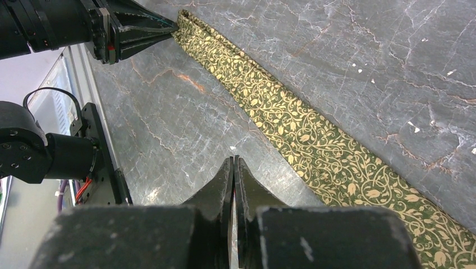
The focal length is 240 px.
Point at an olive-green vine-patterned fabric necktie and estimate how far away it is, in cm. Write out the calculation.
Pixel: (349, 179)
Edge pixels: (299, 175), (337, 128)
Size in pixels = √((337 - 299)² + (175 - 128)²) = 60 px
Real size ≈ 4.9 cm
Distance from the camera = focal length × real size / size in pixels = 240 × 4.9 / 60 = 19.6 cm
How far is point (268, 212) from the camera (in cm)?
3.3
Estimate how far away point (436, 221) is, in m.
0.151
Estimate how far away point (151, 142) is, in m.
0.314
